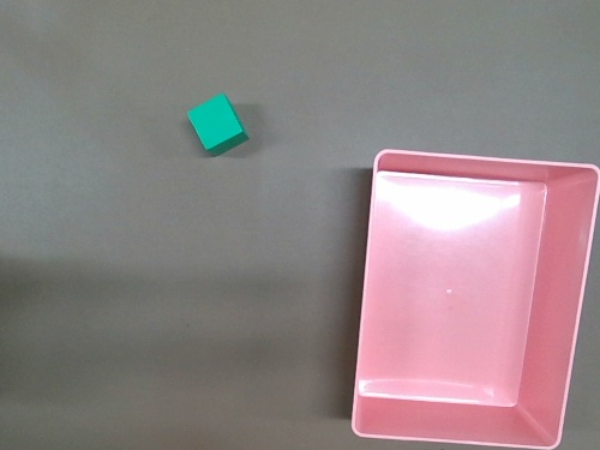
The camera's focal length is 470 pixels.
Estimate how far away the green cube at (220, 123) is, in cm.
53.4
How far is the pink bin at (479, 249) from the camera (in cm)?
54.2
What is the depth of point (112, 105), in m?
0.58
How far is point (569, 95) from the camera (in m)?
0.56
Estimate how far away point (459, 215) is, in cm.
58.7
